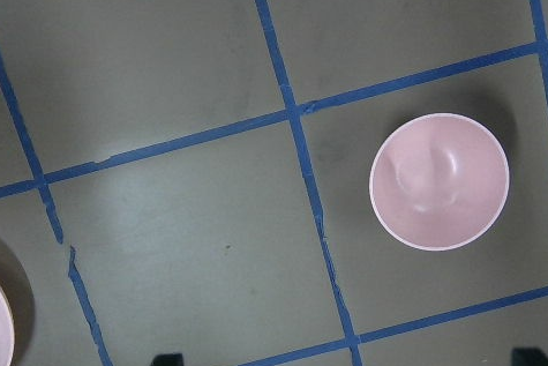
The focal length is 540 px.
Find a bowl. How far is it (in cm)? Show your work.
Location: (438, 179)
Edge pixels: (369, 181), (508, 181)
Size in pixels = 508 - 369 = 139 px
Actual size ≈ 11.8 cm
Distance = focal length × actual size / size in pixels = 540 × 11.8 / 139 = 45.8 cm
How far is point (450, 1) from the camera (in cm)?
48.1
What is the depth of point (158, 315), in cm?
53.3
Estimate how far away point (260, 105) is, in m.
0.495
